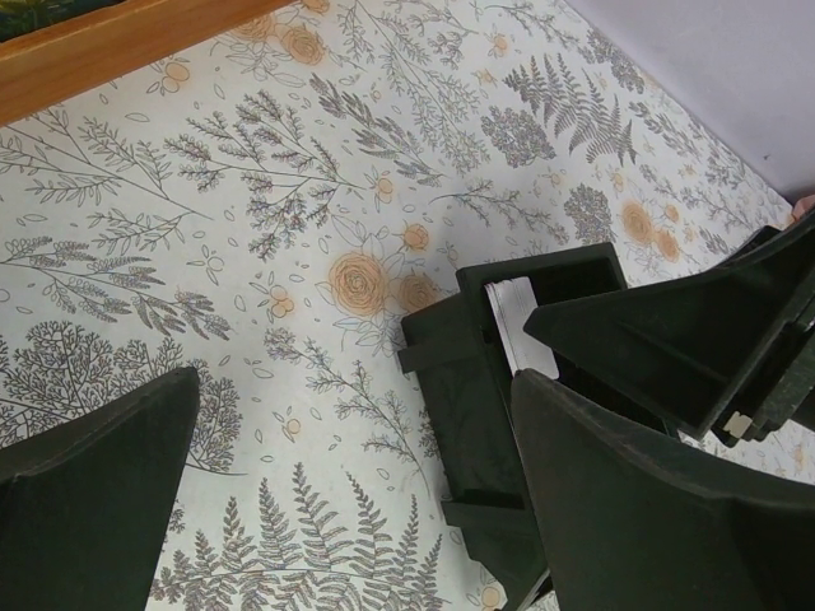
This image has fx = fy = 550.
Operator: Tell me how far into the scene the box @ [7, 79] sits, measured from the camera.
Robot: About 22.9 cm
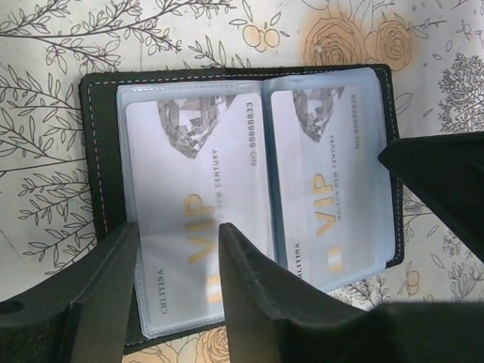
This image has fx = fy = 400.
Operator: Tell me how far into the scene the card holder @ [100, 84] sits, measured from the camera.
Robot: About 14.4 cm
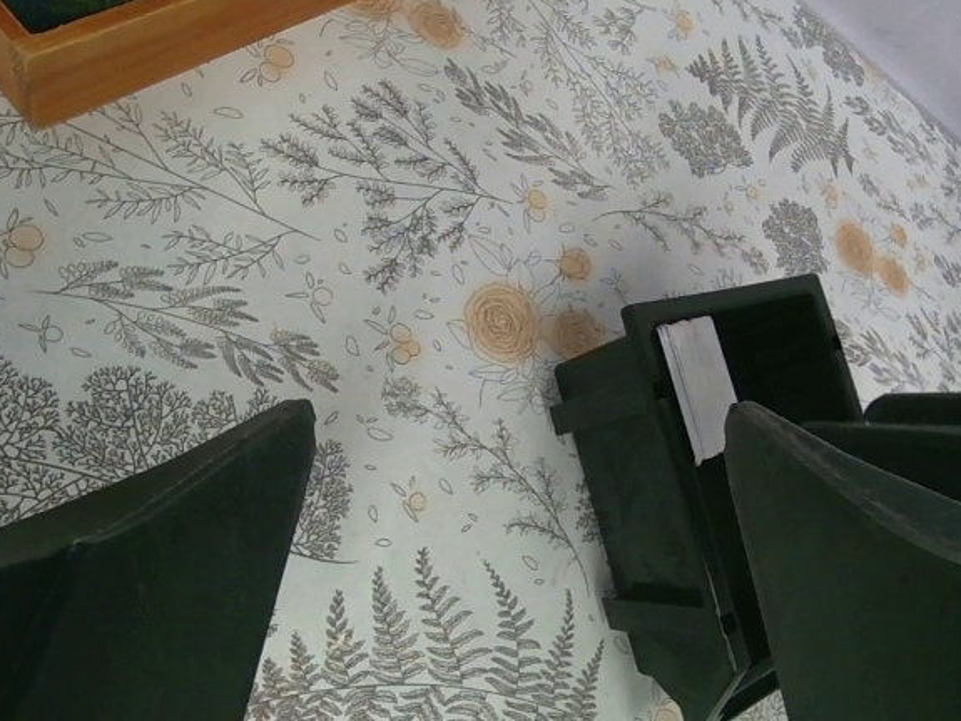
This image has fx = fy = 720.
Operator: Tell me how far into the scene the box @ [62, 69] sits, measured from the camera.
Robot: About 24.2 cm
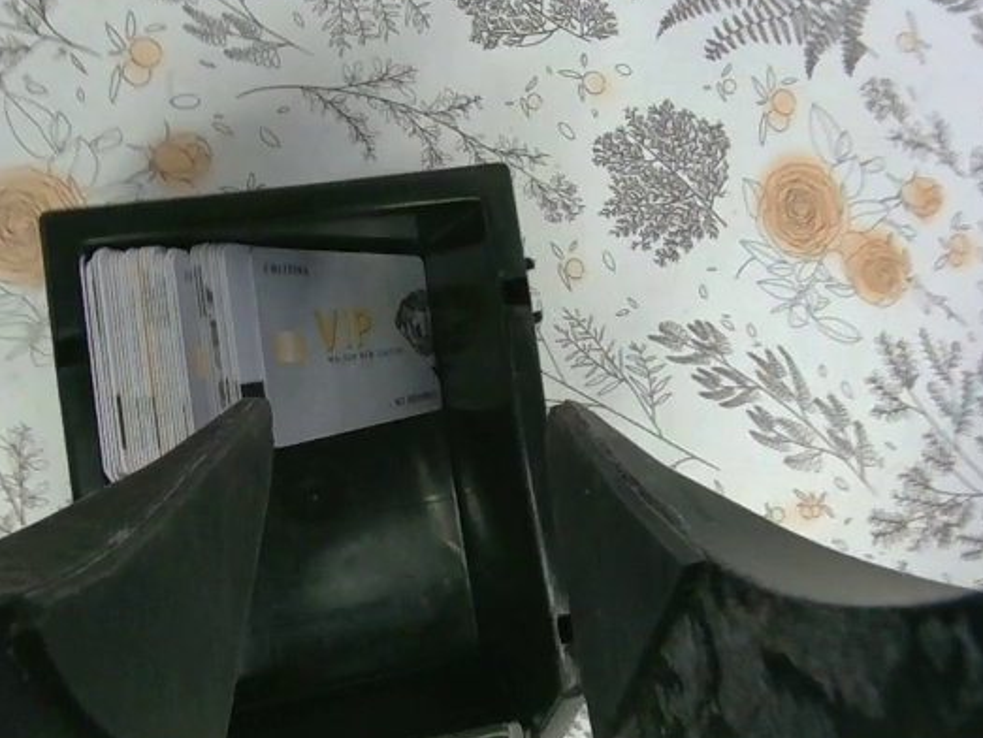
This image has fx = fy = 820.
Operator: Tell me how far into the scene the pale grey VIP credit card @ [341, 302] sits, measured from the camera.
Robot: About 24.5 cm
